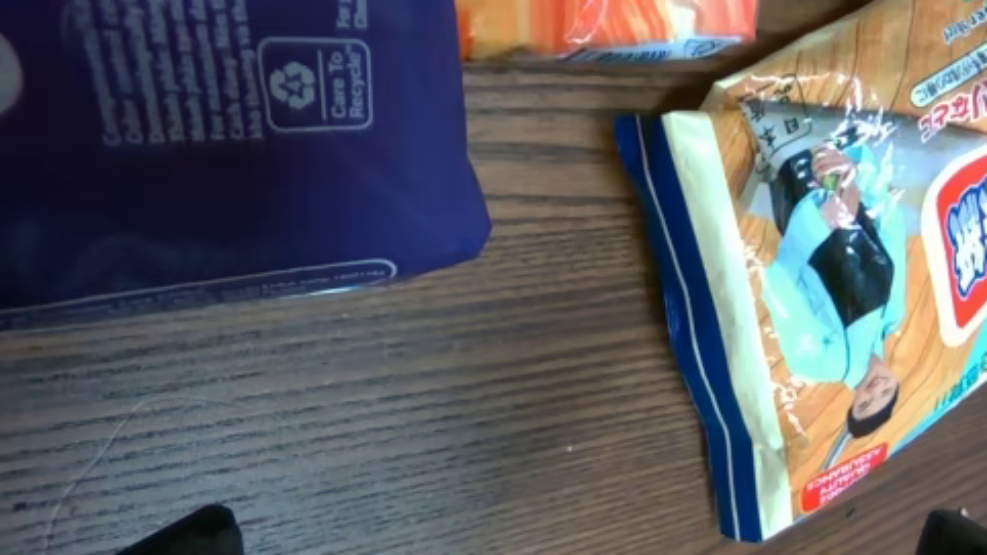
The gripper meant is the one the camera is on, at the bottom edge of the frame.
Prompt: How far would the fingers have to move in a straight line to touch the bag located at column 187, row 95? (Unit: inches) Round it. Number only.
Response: 3

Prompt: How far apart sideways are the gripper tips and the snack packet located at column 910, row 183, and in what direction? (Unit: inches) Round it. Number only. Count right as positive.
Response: +3

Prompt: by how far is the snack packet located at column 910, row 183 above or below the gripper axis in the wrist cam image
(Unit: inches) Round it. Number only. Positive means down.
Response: -1

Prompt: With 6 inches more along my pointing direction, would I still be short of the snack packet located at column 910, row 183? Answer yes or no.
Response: No

